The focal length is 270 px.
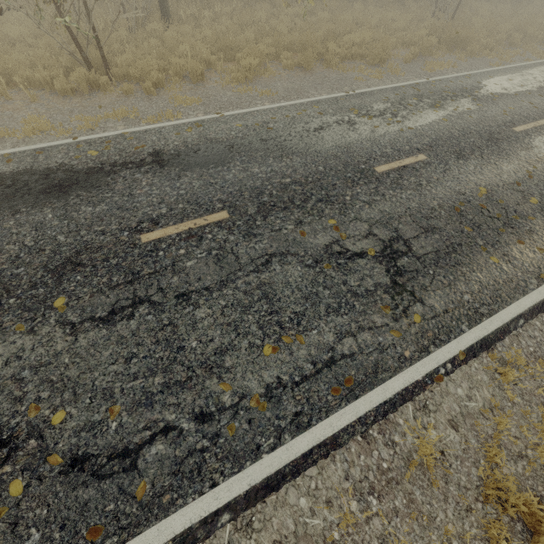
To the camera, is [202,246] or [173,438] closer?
[173,438]

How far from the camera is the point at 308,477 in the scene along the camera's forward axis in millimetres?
3014

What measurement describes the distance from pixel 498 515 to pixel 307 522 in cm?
213

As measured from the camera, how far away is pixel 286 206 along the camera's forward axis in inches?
202

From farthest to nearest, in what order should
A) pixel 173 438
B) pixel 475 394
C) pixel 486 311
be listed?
pixel 486 311 → pixel 475 394 → pixel 173 438

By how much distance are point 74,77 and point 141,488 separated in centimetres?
936

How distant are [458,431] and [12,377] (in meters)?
5.43

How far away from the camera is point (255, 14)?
11961 mm

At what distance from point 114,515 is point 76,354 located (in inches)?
69.7

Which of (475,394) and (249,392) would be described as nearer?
(249,392)

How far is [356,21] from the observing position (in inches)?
524

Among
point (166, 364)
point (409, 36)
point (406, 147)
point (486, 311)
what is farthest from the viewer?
point (409, 36)

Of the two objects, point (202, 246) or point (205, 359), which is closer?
point (205, 359)

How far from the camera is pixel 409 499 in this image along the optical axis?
3006 millimetres

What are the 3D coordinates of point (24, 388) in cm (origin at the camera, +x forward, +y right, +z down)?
(312, -284, 133)

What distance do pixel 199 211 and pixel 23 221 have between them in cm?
283

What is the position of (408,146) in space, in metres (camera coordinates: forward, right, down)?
(6.65, 3.33, -3.06)

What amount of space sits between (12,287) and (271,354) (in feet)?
12.2

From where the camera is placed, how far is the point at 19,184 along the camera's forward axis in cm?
503

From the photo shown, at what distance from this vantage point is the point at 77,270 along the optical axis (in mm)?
4016

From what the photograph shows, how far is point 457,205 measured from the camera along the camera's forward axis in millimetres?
5535

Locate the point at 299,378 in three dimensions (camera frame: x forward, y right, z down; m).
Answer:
(3.46, 0.35, 1.36)

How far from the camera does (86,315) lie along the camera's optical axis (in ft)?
12.0
